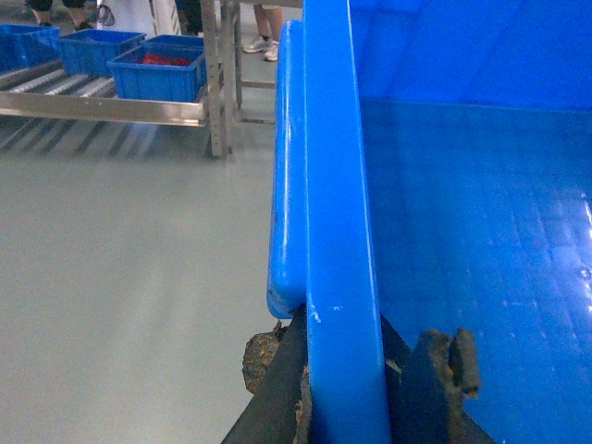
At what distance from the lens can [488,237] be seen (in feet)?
0.880

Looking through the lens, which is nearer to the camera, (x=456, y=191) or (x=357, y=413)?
(x=357, y=413)

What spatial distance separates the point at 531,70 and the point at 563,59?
2.0cm

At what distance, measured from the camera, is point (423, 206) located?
0.894 ft

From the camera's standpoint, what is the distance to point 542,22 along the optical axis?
0.237 meters

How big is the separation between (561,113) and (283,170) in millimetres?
326

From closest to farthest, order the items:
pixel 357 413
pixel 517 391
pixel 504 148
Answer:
pixel 357 413
pixel 517 391
pixel 504 148

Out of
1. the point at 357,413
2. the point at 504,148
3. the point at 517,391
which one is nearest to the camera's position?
the point at 357,413

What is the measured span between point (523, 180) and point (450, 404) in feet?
0.922

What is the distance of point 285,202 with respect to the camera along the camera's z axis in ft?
0.297

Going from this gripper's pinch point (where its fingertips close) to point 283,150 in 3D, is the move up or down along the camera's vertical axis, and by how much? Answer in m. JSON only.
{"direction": "up", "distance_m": 0.044}

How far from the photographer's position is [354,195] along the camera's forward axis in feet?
0.281

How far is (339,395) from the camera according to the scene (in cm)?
6.7

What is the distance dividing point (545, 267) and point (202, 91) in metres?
1.646

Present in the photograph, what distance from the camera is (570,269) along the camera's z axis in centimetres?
26.5

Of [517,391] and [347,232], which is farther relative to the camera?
[517,391]

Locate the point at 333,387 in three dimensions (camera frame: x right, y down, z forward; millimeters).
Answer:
(5, 28, 68)

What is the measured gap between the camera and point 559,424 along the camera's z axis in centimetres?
21.4

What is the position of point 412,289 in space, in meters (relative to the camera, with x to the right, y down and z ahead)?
(0.069, 0.038, 0.245)

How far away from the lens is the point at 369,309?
75 mm

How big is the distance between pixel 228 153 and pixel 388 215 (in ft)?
5.637

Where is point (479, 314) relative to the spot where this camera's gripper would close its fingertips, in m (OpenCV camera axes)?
(0.104, 0.031, 0.143)

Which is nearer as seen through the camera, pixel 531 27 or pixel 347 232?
pixel 347 232

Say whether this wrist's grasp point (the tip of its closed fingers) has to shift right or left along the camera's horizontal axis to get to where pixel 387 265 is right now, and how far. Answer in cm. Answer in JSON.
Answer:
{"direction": "right", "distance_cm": 4.6}

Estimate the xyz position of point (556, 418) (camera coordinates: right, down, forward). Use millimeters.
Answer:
(144, 107, 216)

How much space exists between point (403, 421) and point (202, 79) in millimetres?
1796

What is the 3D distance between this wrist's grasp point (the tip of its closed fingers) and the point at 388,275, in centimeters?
15.7
